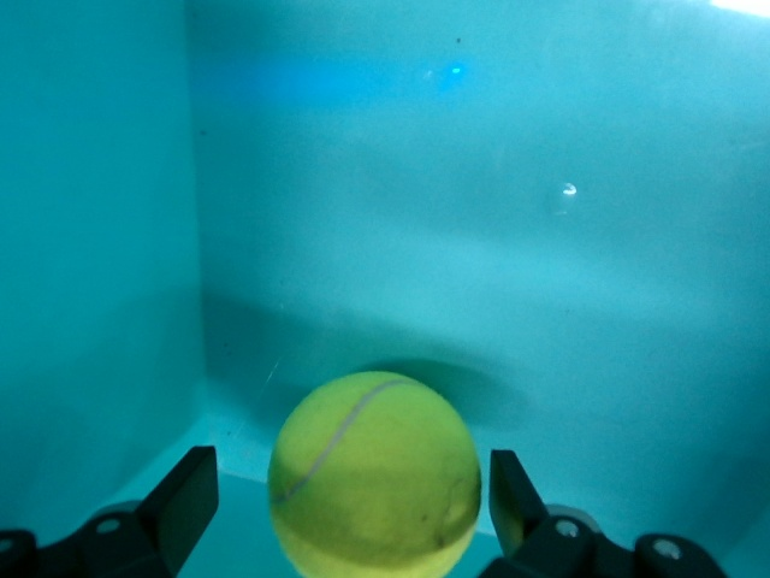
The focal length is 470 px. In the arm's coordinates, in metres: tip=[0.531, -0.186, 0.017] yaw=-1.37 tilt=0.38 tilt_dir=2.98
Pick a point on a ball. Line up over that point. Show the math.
Ball: at (375, 472)
Where the gripper would land: (357, 460)
Offset right in the image ≈ 0.010 m
Offset up in the image ≈ 0.020 m, ignoring height (the point only appears below the landing spot because of the viewpoint)
Image right, in the arm's axes = (cos(yaw), sin(yaw)) = (cos(-1.37), sin(-1.37)) = (0.199, -0.980)
Image up, in the arm's axes = (-sin(yaw), cos(yaw)) = (0.980, 0.199)
Move = offset right · image right + offset up · image up = 0.010 · (0.199, -0.980) + 0.020 · (0.980, 0.199) = (0.022, -0.006) m
Target = tip + move = (0.531, -0.186) + (0.022, -0.006) = (0.553, -0.192) m
Length of the move = √(0.022² + (-0.006)²) = 0.023 m
Lined up to begin with (within 0.02 m)? 0.023 ≥ 0.02, so no
